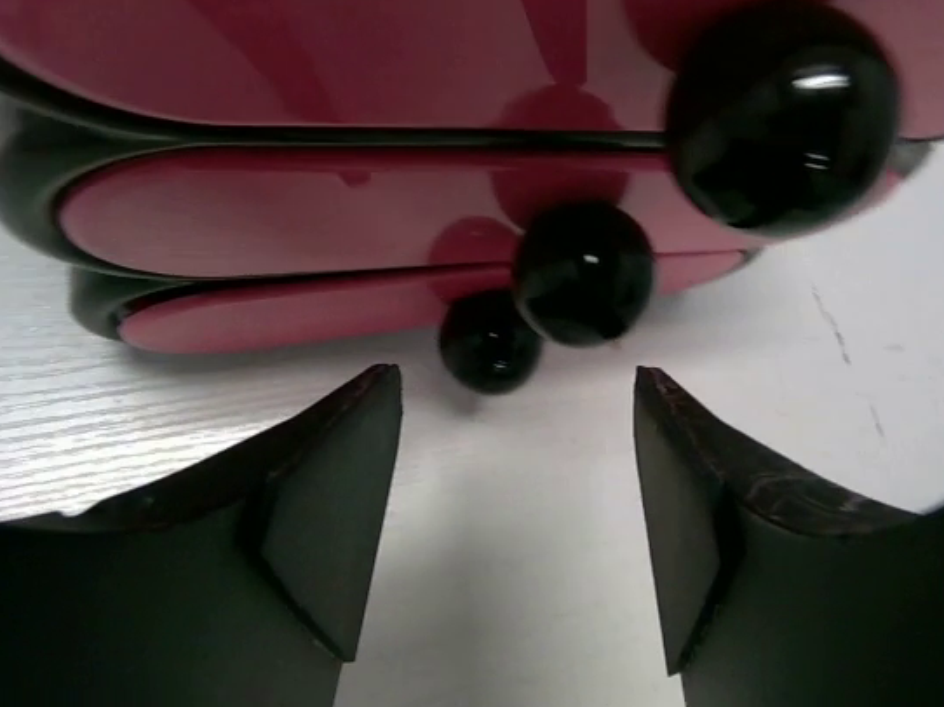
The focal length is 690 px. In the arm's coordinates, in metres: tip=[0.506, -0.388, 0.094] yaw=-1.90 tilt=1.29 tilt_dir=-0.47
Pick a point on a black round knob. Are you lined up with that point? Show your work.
Black round knob: at (786, 98)
Spot straight below the gripper: (421, 437)
Error right in the picture ≈ -0.001 m
Error up in the picture ≈ 0.015 m
Picture right, in the arm's axes = (cos(yaw), sin(yaw)) = (cos(-1.90), sin(-1.90)) = (-0.323, -0.946)
Picture up, in the arm's axes = (-sin(yaw), cos(yaw)) = (0.946, -0.323)
Move = error right × picture right + error up × picture up = -0.001 × (-0.323, -0.946) + 0.015 × (0.946, -0.323) = (0.015, -0.004) m
Goal = tip + move = (0.506, -0.388) + (0.015, -0.004) = (0.521, -0.392) m
Distance to move = √(0.015² + (-0.004)²) = 0.016 m
Lined up (within 0.02 m)? 0.016 < 0.02, so yes
